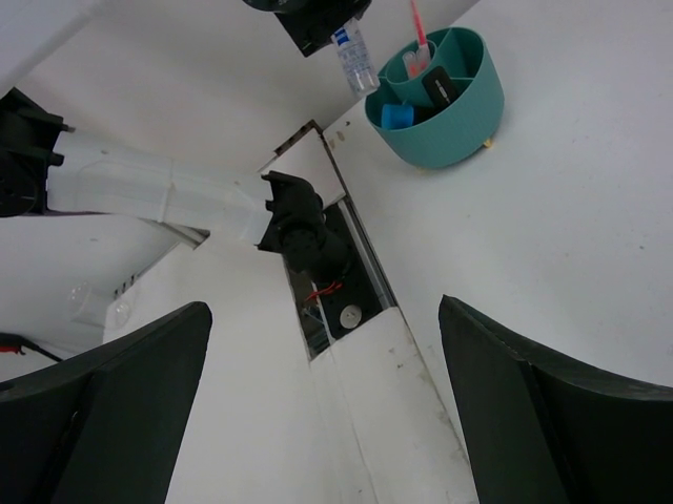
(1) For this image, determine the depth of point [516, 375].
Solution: Approximately 83 mm
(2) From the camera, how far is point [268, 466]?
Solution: Approximately 471 mm
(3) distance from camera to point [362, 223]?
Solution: Approximately 557 mm
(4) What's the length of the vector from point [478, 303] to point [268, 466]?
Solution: Approximately 298 mm
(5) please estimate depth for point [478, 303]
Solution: Approximately 409 mm
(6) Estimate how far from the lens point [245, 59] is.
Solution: Approximately 637 mm
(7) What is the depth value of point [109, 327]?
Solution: Approximately 838 mm
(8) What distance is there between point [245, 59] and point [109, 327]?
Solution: Approximately 588 mm
